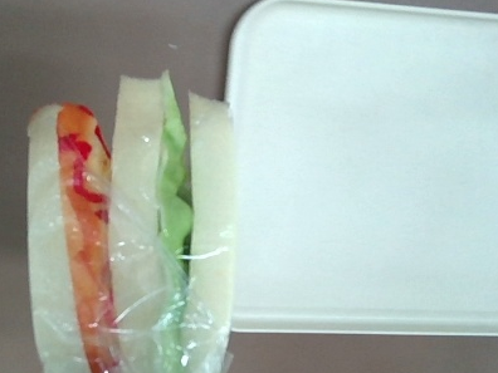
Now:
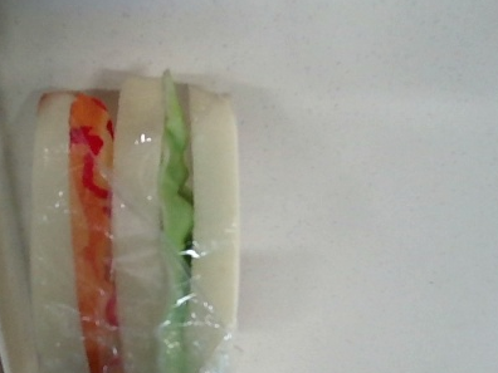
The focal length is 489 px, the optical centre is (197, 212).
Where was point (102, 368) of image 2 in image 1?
moved
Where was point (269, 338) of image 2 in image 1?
[334, 228]
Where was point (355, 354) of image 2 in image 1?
[376, 242]
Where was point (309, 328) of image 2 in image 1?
[354, 224]
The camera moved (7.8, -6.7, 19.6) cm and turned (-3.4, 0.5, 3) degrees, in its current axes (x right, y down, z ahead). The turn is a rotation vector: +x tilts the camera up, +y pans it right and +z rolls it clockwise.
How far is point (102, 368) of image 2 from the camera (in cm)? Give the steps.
Same point in image 1: it moved, so can't triangulate
Depth by eye ~ 10.3 cm
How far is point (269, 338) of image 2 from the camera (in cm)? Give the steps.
Same point in image 1: (334, 228)
Lens distortion: small
With the camera's turn undone = (334, 228) rotated by (3.4, -0.5, -3) degrees = (329, 192)
Shift in y = 192 - 338 = -146 px
Pixels from centre = 192 - 212 = -20 px
Depth = (focal length * move down - pixels from centre * move ahead) / shift = (489 * (-6.7) - (-20) * 19.6) / (-146) = (-3276.3 - (-392)) / (-146) = -2884.3 / (-146) = 19.8 cm
